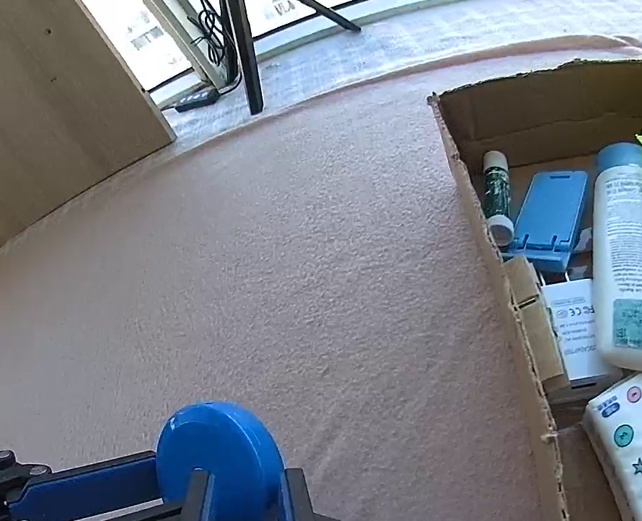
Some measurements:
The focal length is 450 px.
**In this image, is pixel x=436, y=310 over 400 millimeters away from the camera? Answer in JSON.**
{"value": false}

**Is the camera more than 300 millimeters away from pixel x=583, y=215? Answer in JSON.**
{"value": false}

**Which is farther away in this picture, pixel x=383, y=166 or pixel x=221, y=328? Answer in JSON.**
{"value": "pixel x=383, y=166"}

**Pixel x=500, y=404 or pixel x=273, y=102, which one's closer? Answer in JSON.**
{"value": "pixel x=500, y=404"}

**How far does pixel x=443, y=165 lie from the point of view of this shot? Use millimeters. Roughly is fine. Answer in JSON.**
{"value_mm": 298}

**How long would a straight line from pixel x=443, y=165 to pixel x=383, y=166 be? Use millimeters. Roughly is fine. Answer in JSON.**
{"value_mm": 45}

